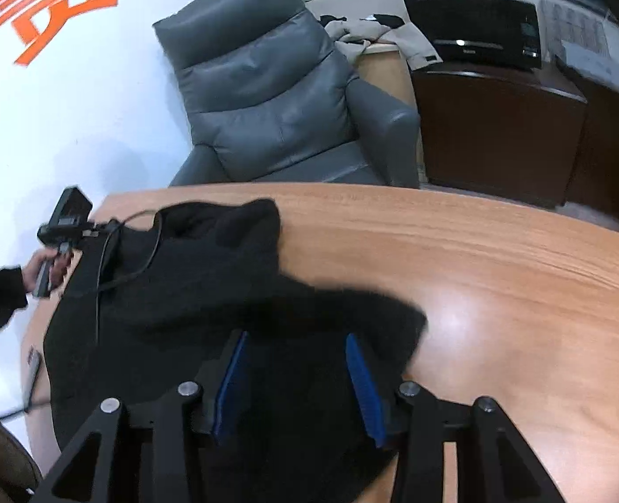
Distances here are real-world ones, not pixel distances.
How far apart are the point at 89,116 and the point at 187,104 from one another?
377 millimetres

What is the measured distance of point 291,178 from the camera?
2.815 ft

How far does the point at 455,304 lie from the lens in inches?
5.68

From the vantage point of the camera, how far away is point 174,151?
965 millimetres

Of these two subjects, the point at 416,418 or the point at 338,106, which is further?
the point at 338,106

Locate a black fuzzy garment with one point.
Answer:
[202, 292]

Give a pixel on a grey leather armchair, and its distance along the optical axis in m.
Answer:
(272, 93), 0.798 m

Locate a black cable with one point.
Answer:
(98,307)

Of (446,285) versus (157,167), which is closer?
(446,285)

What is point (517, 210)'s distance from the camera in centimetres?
16.6

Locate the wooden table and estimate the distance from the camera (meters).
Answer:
(506, 283), 0.138 meters

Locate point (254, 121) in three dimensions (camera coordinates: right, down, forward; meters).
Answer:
(-0.181, -0.440, 0.832)

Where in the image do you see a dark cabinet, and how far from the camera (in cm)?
(497, 133), 77.7 cm

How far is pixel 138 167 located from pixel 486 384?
3.653 feet

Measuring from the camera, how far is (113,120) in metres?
0.708

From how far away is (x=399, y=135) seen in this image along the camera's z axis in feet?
1.762

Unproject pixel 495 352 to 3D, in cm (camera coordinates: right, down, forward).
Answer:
(10.4, 5.4, 11.8)

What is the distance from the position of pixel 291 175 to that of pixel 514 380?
846mm

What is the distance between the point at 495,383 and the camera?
0.354ft

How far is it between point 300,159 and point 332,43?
0.449 meters

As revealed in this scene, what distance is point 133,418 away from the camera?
0.056 m

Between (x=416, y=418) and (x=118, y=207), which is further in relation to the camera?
(x=118, y=207)
